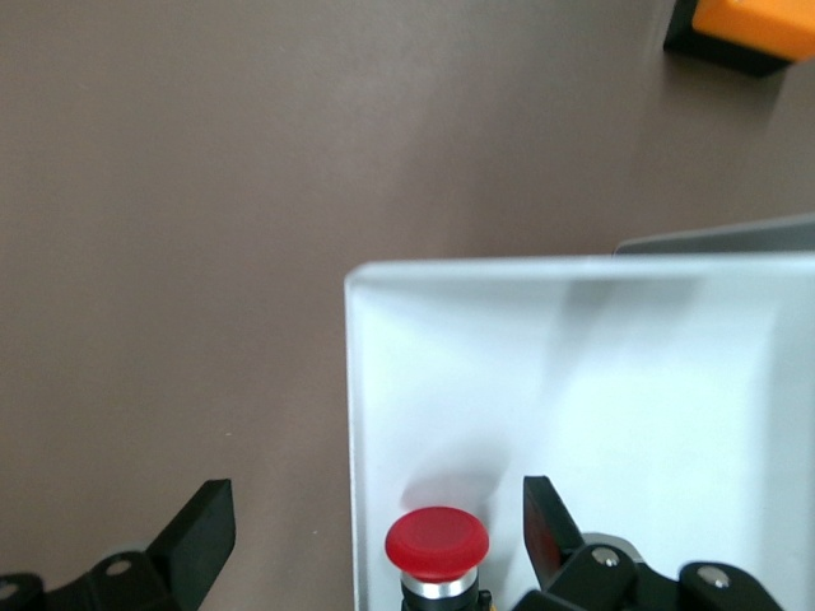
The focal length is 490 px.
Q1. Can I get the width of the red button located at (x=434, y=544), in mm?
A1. I'd estimate 37 mm.

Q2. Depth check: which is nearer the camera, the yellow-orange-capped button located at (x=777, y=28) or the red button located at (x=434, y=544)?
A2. I'd say the red button.

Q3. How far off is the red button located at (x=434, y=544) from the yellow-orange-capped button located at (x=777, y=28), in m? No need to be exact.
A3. Looks like 0.33 m.

